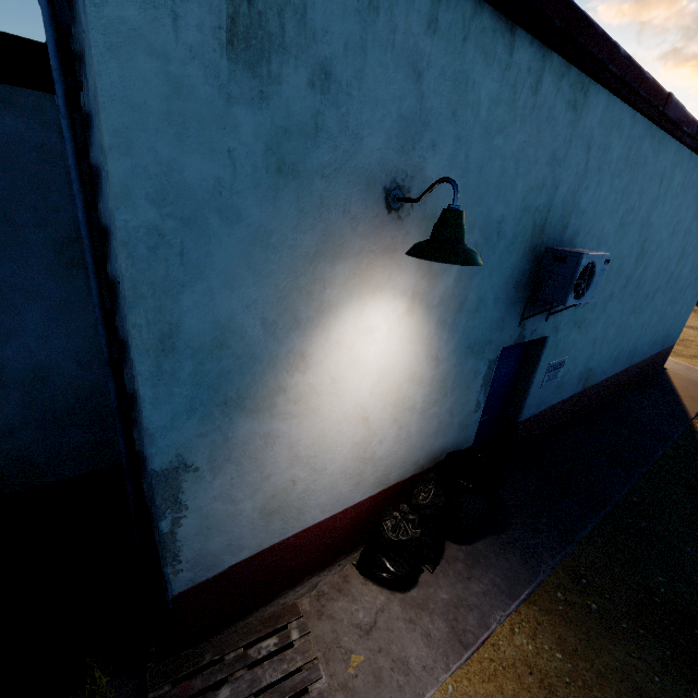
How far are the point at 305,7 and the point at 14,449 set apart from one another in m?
3.89

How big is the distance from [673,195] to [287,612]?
775 cm

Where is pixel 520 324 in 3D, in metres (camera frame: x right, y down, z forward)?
(2.01, -0.29, 4.09)

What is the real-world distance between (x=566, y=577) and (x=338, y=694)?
2.79 meters

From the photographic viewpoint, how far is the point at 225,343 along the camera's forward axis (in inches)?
80.6

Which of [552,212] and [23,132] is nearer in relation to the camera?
[23,132]

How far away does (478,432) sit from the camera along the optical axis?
498 cm

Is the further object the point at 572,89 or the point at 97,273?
the point at 572,89

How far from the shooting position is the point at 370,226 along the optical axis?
233 centimetres

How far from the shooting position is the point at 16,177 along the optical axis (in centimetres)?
241

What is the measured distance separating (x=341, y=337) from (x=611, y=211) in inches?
164

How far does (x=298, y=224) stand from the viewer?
2033mm

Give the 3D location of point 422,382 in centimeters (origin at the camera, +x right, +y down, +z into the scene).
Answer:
(71, 32, 339)

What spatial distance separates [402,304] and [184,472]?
1.96 m

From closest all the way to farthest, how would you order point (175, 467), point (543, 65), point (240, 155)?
point (240, 155)
point (175, 467)
point (543, 65)

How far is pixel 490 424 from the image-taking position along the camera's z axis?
5.12m

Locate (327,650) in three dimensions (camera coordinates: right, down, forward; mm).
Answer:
(-183, 2592, 3000)

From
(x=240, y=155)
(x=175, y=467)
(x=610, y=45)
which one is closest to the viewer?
(x=240, y=155)

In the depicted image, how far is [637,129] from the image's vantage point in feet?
13.1

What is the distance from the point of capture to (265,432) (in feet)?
8.14

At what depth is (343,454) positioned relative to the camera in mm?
3088

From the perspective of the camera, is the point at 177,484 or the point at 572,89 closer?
the point at 177,484

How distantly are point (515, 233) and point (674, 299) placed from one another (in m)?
7.62
